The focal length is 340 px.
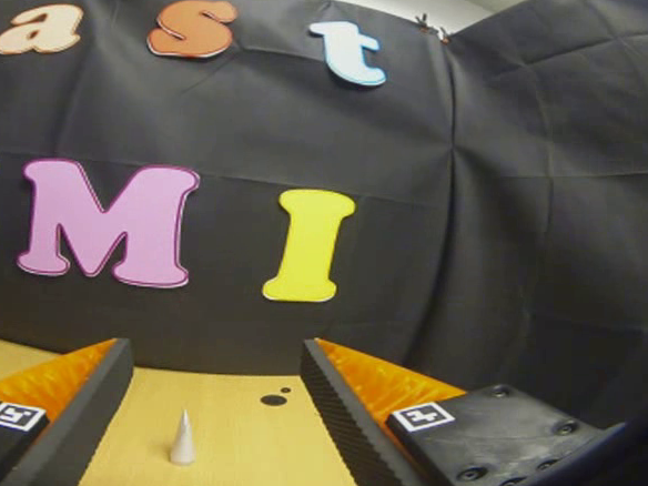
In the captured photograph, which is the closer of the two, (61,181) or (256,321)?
(61,181)

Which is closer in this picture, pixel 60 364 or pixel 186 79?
pixel 60 364

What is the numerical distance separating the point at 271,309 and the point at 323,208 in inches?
10.83

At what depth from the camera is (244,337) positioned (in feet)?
2.371

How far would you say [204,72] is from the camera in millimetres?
600

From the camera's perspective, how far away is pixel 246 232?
681 mm

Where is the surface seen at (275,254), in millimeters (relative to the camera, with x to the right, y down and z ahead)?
(-102, 28, 711)

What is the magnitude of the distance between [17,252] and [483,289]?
111.8 cm

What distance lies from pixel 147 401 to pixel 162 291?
0.282 metres

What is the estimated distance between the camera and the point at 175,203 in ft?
2.034

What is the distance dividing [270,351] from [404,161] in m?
0.605

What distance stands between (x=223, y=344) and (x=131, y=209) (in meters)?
0.397

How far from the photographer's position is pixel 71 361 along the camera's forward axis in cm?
9.5

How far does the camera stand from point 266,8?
628mm

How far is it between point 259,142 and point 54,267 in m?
0.543

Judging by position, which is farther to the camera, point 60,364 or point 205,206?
point 205,206

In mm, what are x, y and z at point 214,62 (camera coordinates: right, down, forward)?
(-206, -449, 604)

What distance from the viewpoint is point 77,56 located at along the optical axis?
480mm

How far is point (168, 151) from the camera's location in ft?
1.965

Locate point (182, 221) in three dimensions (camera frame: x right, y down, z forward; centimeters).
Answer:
(-28.1, -4.9, 63.1)

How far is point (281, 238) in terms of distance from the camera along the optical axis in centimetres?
70.9
